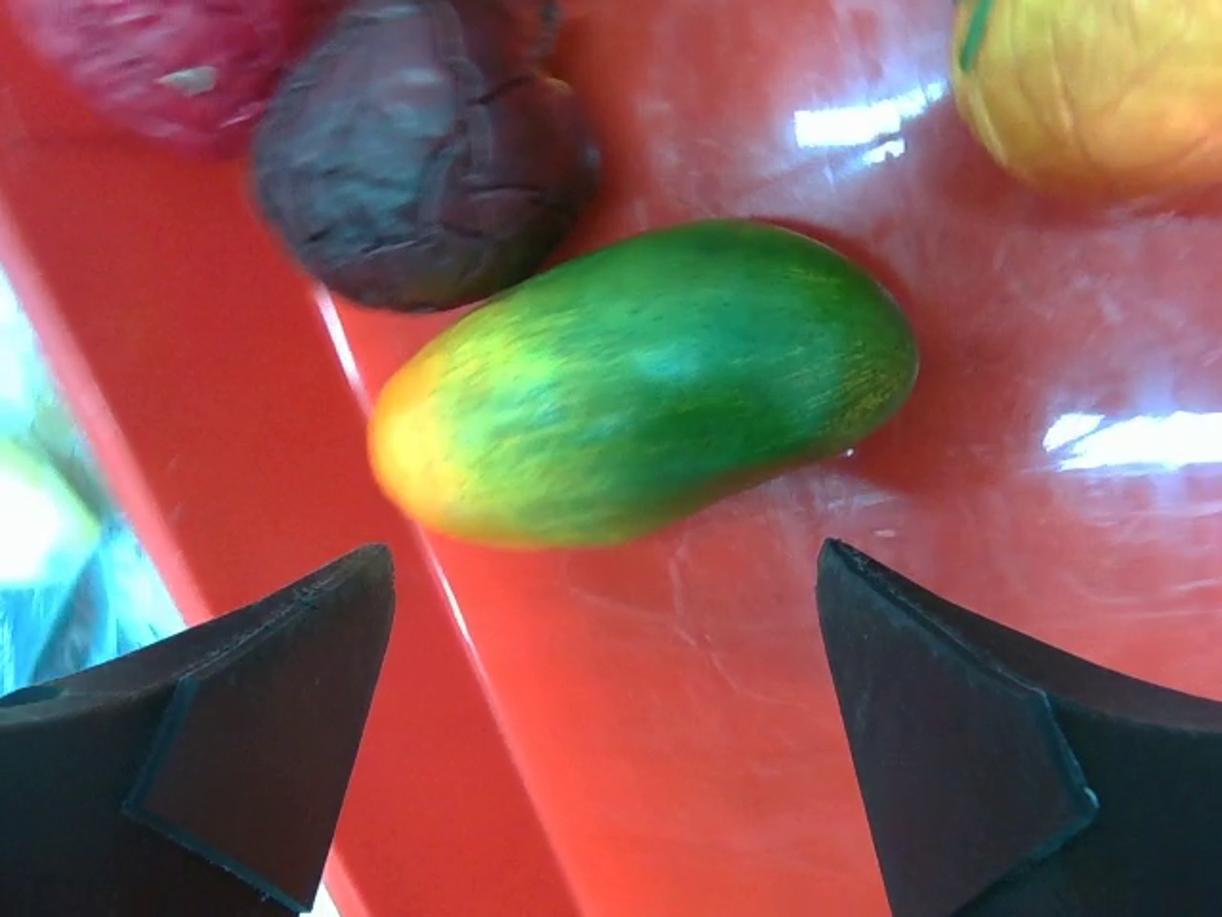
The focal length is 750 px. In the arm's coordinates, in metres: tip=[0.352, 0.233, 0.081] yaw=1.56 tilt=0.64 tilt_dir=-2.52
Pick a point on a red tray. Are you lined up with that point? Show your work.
Red tray: at (608, 736)
Spot straight below the gripper: (622, 544)
Offset right in the image ≈ -0.027 m
Offset up in the image ≈ -0.102 m
Image right, in the arm's axes = (cos(yaw), sin(yaw)) = (cos(1.56), sin(1.56)) = (0.011, 1.000)
Image up, in the arm's axes = (-sin(yaw), cos(yaw)) = (-1.000, 0.011)
Move = offset right × image right + offset up × image up = -0.027 × (0.011, 1.000) + (-0.102) × (-1.000, 0.011) = (0.102, -0.028) m
Goal = tip + move = (0.352, 0.233) + (0.102, -0.028) = (0.454, 0.205) m
Length of the move = √(0.102² + (-0.028)²) = 0.106 m
Lined up (within 0.02 m)? 0.106 ≥ 0.02, so no
